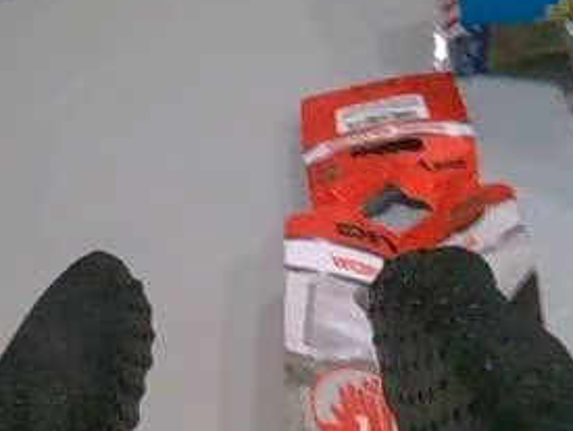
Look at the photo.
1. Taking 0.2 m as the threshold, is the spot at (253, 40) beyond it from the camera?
Yep
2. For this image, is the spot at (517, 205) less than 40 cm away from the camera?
Yep
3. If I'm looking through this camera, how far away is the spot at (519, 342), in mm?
About 78 mm.
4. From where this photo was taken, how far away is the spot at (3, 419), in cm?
The depth is 6.6 cm.
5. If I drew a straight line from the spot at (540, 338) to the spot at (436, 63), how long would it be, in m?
I get 0.220 m.
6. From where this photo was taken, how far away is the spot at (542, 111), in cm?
The camera is 25.7 cm from the spot at (542, 111).
